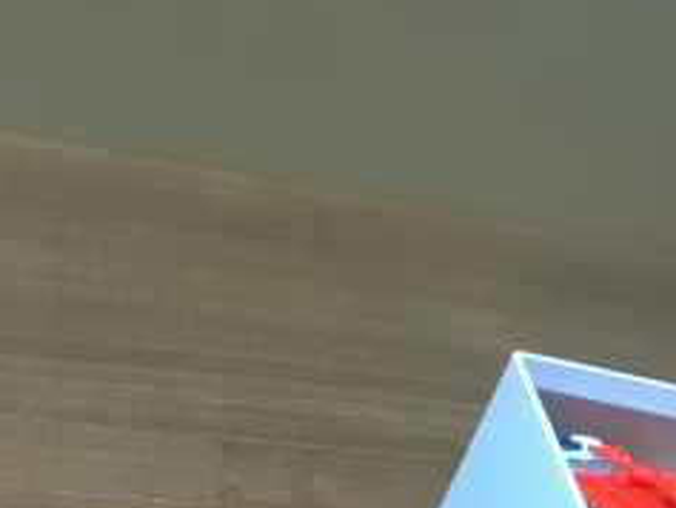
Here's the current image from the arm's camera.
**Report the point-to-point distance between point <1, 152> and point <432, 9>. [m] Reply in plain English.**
The Euclidean distance from point <1, 152> to point <432, 9> measures 0.284 metres.

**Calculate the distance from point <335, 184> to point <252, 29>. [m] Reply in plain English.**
Between point <335, 184> and point <252, 29>, the distance is 0.125 metres.

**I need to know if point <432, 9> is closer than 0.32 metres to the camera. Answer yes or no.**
no

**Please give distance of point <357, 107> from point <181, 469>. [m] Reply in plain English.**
In the real scene, point <357, 107> and point <181, 469> are separated by 0.328 metres, point to point.

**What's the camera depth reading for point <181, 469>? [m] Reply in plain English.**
Relative to the camera, point <181, 469> sits at a depth of 0.361 metres.

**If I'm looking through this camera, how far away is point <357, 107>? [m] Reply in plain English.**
Point <357, 107> appears at a camera distance of 0.623 metres.

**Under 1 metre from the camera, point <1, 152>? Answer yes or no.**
yes

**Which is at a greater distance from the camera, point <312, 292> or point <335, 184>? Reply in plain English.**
Of point <312, 292> and point <335, 184>, the one with the larger depth is point <335, 184>.

